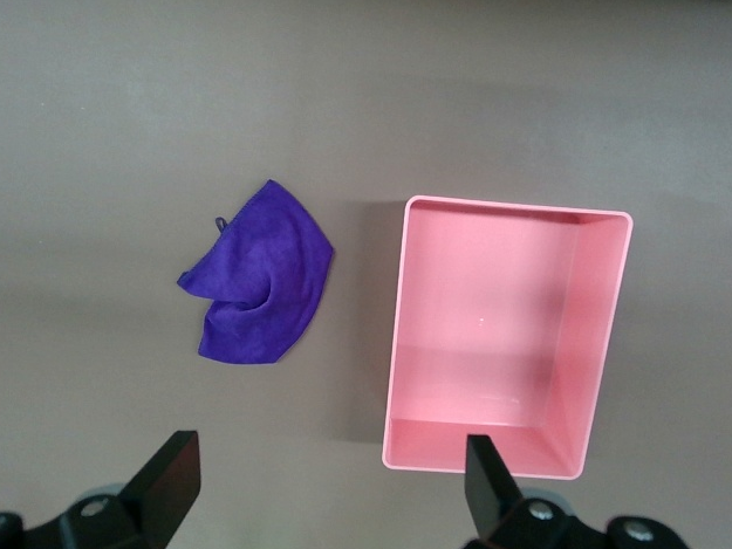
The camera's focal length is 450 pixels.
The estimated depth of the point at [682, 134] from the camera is 54.8 cm.
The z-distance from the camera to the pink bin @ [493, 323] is 59.5 cm.
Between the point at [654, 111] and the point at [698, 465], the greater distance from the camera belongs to the point at [698, 465].
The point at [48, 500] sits 65.9 cm from the camera.
